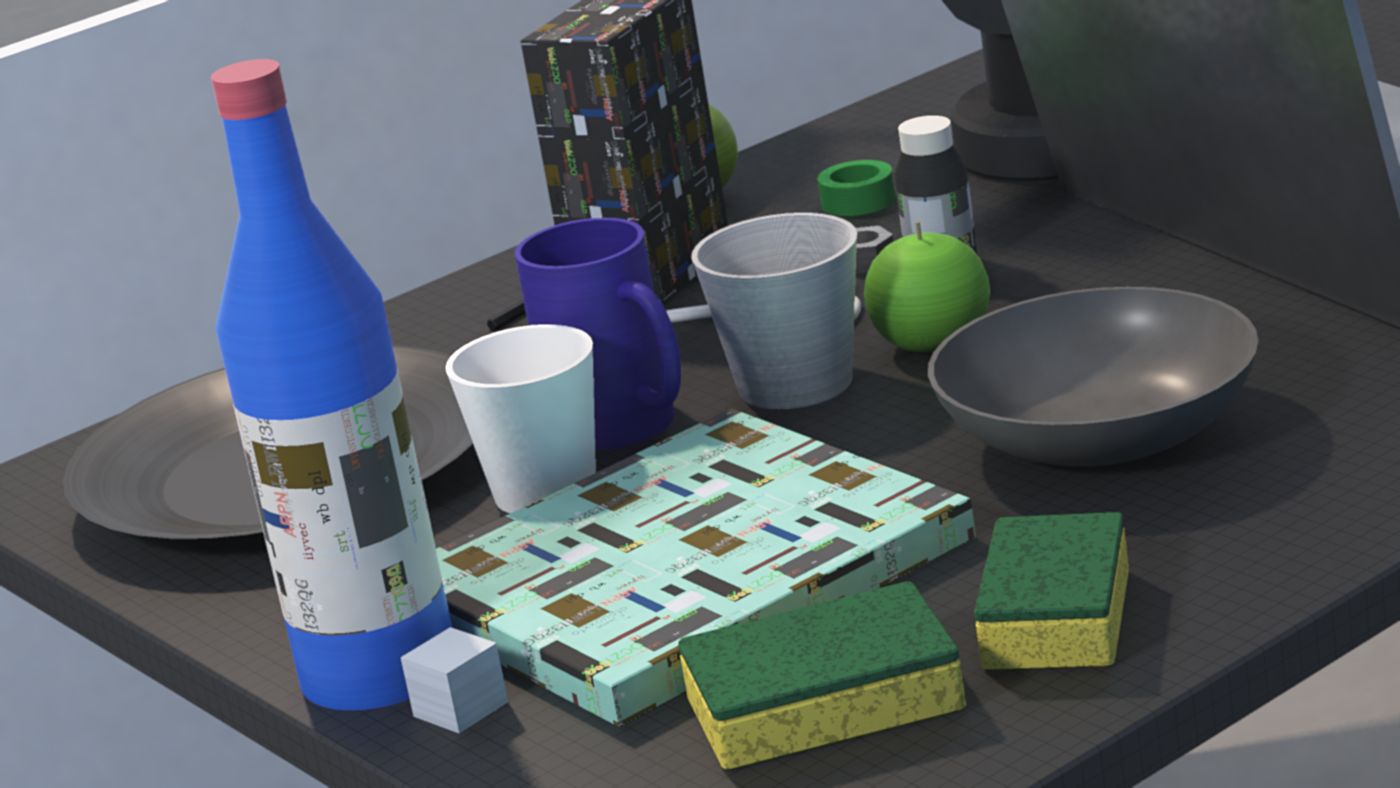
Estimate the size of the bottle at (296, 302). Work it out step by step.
True span ≈ 30.6 cm
Edges: (240, 62), (390, 704)
Apparent span = √((390 − 240)² + (704 − 62)²) = 659 px
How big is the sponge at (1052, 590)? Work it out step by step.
True span ≈ 6.8 cm
Edges: (978, 593), (1125, 589)
Apparent span = √((1125 − 978)² + (593 − 589)²) = 147 px
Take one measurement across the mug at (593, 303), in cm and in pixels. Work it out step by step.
True span ≈ 12.7 cm
Edges: (568, 222), (636, 442)
Apparent span = √((636 − 568)² + (442 − 222)²) = 230 px
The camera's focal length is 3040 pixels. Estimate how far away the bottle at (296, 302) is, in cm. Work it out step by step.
Distance = focal length × true span / apparent span = 3040 × 30.6 / 659 = 141.2 cm
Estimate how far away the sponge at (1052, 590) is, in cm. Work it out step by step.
Distance = focal length × true span / apparent span = 3040 × 6.8 / 147 = 140.6 cm
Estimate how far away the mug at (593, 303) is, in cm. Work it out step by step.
Distance = focal length × true span / apparent span = 3040 × 12.7 / 230 = 167.9 cm
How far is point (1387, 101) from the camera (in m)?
1.902
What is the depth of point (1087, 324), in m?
1.616
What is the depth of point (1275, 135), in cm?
162.4
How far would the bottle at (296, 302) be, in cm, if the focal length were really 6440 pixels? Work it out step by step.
Distance = focal length × true span / apparent span = 6440 × 30.6 / 659 = 299.0 cm
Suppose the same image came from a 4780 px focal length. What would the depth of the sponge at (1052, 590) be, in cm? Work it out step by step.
Distance = focal length × true span / apparent span = 4780 × 6.8 / 147 = 221.1 cm
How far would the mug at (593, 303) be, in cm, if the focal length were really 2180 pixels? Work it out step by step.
Distance = focal length × true span / apparent span = 2180 × 12.7 / 230 = 120.4 cm
